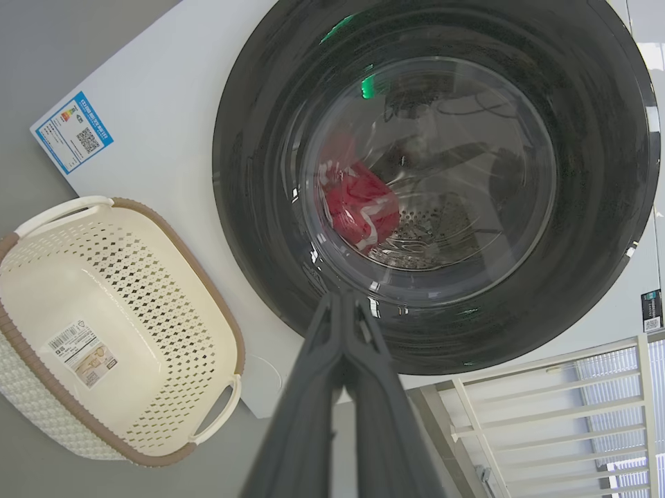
The camera is separated from the surface at (170, 66) by 36.6cm.
The camera is separated from the surface at (90, 123) by 42.3cm.
The surface at (96, 366) is at a depth of 44.6cm.
The camera is separated from the surface at (529, 336) by 38.9cm.
From the viewpoint of this photo, the surface at (0, 93) is 44.7cm away.
